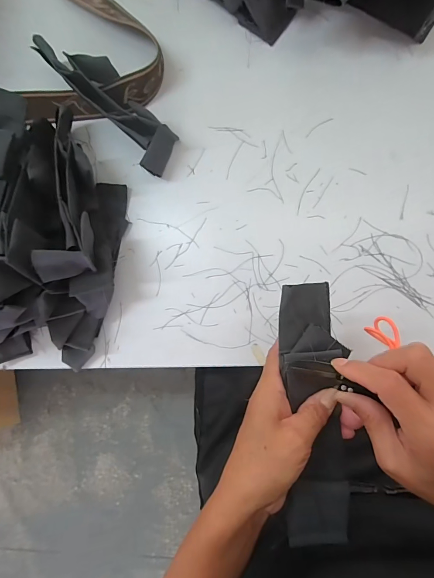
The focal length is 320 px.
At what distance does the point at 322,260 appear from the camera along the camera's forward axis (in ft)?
1.180

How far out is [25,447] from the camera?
1351 millimetres

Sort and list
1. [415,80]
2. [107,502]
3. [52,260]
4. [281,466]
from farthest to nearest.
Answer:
[107,502]
[415,80]
[52,260]
[281,466]

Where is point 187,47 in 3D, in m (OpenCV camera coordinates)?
(-0.036, -0.294, 0.398)

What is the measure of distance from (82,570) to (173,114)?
171.6cm

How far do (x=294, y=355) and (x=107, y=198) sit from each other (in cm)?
29.4

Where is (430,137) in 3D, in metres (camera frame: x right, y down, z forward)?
(0.229, -0.162, 0.344)

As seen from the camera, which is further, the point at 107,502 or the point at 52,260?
the point at 107,502

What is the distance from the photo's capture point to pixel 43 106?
413 mm

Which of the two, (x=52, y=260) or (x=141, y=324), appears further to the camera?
(x=141, y=324)

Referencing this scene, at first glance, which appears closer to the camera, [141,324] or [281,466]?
[281,466]

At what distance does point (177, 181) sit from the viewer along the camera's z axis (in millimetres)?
392

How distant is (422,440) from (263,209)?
0.269 m

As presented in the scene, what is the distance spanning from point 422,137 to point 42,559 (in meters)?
1.935

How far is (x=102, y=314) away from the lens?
1.258 ft

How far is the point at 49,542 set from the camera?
1.365 m

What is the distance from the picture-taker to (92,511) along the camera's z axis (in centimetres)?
129.3

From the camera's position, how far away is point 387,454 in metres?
0.207

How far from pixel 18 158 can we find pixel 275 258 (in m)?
0.296

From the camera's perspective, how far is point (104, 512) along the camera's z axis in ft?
4.192

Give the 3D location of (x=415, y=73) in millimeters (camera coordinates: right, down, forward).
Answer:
(215, -234, 349)

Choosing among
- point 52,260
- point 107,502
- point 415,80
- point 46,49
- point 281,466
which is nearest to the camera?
point 281,466

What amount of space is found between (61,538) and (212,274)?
5.112 ft
